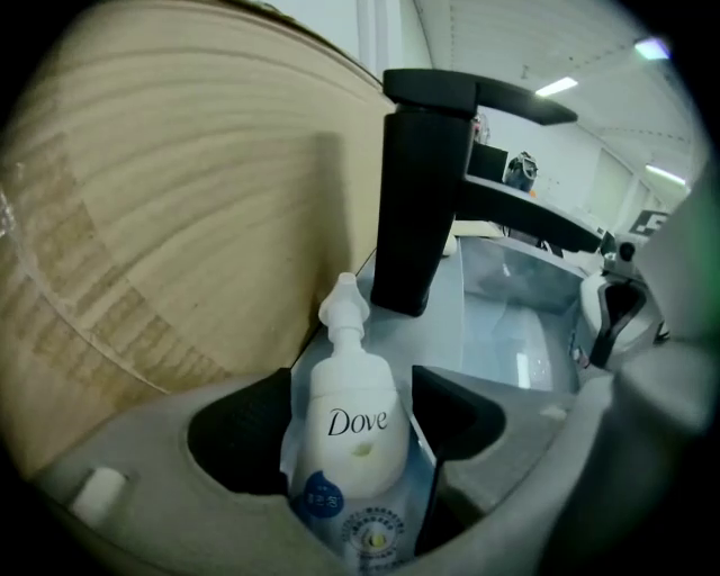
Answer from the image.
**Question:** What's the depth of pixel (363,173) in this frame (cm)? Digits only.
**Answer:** 13.7

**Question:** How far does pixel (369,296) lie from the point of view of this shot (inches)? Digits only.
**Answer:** 6.5

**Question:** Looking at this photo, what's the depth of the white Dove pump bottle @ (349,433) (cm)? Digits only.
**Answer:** 5.6

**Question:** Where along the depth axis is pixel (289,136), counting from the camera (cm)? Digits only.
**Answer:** 6.1

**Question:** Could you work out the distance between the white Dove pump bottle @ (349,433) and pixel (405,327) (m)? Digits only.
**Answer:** 0.099

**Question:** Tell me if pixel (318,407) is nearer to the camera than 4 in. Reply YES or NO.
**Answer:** YES.

